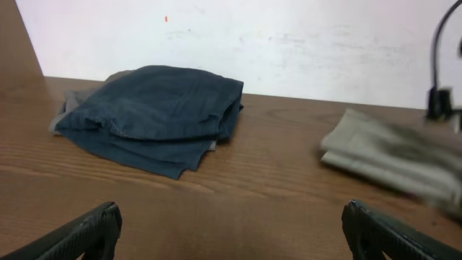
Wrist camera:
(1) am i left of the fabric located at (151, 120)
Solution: no
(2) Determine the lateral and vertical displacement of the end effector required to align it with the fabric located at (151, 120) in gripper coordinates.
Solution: left 134 mm / down 84 mm
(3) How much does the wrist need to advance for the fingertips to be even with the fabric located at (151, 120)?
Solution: 286 mm
